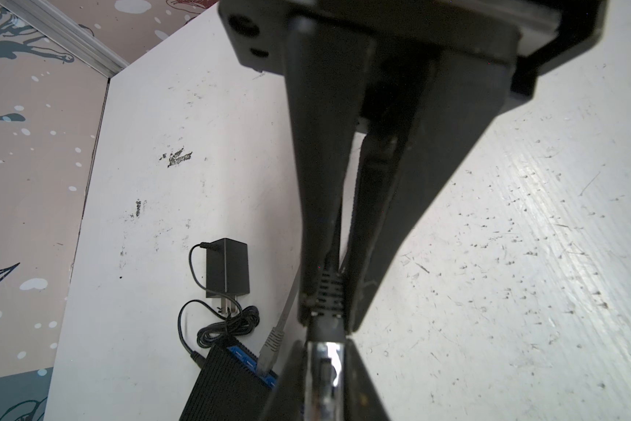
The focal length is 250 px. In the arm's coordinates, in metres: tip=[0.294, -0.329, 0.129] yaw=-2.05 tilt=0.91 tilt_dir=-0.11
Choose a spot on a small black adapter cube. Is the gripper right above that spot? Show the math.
Small black adapter cube: at (226, 253)
Spot straight below the gripper: (381, 328)
Offset right in the image ≈ -0.133 m
Offset up in the image ≈ 0.061 m
Image right, in the arm's axes = (cos(yaw), sin(yaw)) = (cos(-2.05), sin(-2.05)) = (-0.461, -0.887)
Image up, in the arm's axes = (-sin(yaw), cos(yaw)) = (0.887, -0.461)
Move = offset right × image right + offset up × image up = -0.133 × (-0.461, -0.887) + 0.061 × (0.887, -0.461) = (0.115, 0.090) m
New position = tip + move = (0.294, -0.329) + (0.115, 0.090) = (0.409, -0.239) m
Distance to move = √(0.115² + 0.090²) = 0.146 m
Lined up (within 0.02 m)? 0.146 ≥ 0.02, so no
